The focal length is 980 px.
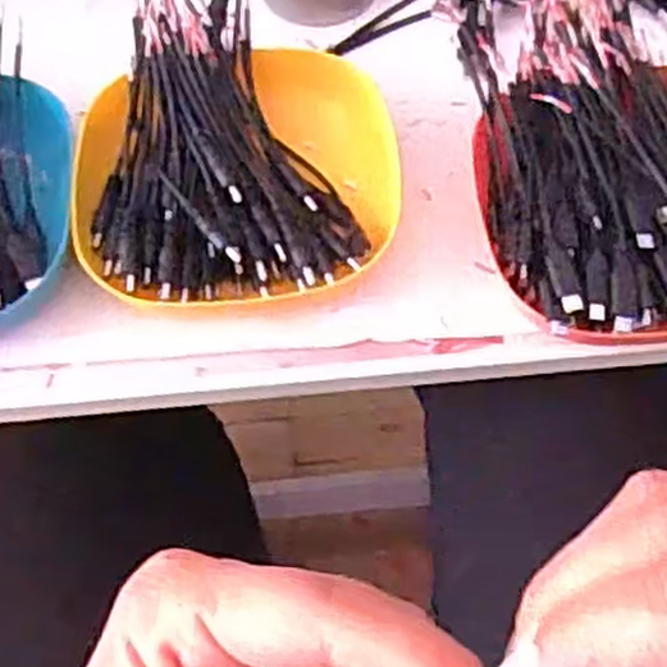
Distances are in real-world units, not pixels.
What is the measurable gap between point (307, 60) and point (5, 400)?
7.96 inches

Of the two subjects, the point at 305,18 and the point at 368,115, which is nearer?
the point at 368,115

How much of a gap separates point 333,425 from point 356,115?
1.802 ft

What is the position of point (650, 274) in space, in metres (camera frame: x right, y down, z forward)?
(0.126, -0.023, 0.386)

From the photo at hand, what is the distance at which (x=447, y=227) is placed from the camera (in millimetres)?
440

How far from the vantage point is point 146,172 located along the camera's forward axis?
1.385 feet

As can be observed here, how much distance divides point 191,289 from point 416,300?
0.096 meters

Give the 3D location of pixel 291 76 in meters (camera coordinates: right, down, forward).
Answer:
(-0.020, -0.120, 0.456)

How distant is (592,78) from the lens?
1.373 feet

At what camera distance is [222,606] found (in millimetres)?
203

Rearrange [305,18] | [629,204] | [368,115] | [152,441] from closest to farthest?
1. [629,204]
2. [368,115]
3. [305,18]
4. [152,441]

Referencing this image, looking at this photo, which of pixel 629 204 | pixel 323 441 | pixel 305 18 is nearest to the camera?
pixel 629 204

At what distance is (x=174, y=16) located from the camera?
445 mm

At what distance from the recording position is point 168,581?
21.3 centimetres

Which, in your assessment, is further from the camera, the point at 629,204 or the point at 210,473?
the point at 210,473

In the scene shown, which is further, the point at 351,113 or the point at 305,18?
the point at 305,18

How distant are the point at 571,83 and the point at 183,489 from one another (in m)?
0.344

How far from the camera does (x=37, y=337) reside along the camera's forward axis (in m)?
0.410

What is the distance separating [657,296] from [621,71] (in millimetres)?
109

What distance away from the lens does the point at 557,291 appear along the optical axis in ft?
1.234

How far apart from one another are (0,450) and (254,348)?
230 millimetres

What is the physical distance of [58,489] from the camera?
577mm

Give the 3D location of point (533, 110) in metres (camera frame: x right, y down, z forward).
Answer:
(0.086, -0.096, 0.419)
